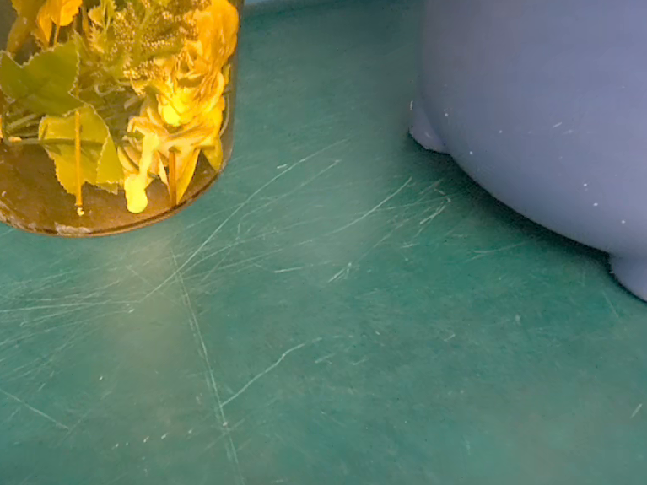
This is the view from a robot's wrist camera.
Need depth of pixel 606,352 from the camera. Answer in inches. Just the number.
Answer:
8.6
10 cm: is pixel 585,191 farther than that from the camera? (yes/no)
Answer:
Yes.
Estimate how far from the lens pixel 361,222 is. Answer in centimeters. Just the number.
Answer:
24.2
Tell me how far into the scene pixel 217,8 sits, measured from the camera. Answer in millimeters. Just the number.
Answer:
190
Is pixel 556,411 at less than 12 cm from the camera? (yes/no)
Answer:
No.
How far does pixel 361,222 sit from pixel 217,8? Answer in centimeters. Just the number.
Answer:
9.9
